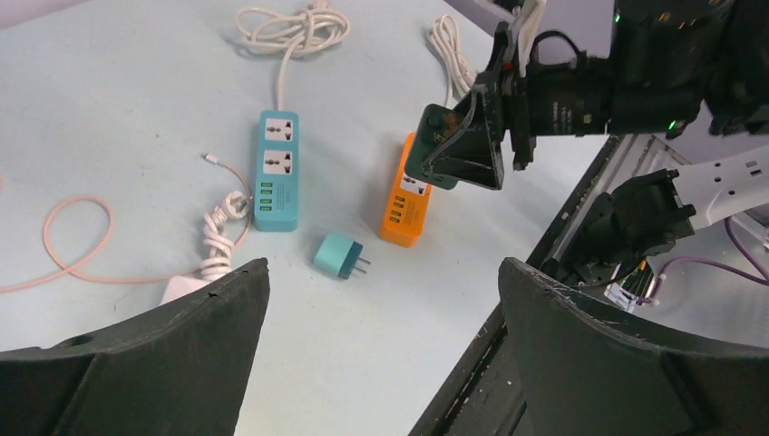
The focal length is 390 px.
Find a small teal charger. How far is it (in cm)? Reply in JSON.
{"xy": [337, 256], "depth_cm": 44.0}
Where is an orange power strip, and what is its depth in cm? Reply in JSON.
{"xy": [402, 226], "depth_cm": 47.3}
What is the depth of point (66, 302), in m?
0.38
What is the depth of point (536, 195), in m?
0.59
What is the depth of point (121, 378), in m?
0.07
